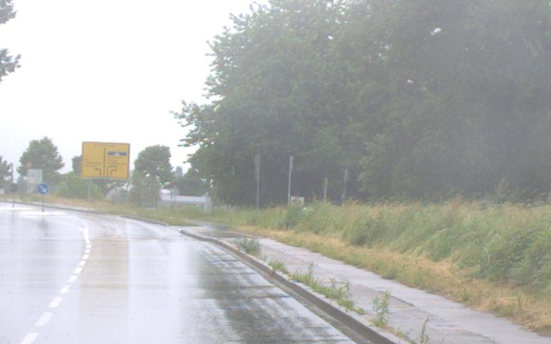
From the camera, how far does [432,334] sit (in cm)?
2412

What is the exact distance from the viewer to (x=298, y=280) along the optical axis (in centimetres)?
4133

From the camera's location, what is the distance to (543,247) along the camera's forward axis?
35.3 meters

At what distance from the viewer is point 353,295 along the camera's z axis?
1294 inches

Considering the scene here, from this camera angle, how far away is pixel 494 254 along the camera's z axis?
133ft

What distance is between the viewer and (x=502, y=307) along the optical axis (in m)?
30.5

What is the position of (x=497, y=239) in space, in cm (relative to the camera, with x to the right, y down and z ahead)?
(405, 123, 4276)

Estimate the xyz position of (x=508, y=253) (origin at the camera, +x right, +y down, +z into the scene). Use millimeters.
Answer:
(3645, 1266, 36767)

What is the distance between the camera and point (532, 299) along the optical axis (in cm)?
3068

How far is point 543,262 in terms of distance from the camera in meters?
35.1

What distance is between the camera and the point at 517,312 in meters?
29.2

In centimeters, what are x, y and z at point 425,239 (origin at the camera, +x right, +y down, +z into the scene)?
(323, 145, 5045)
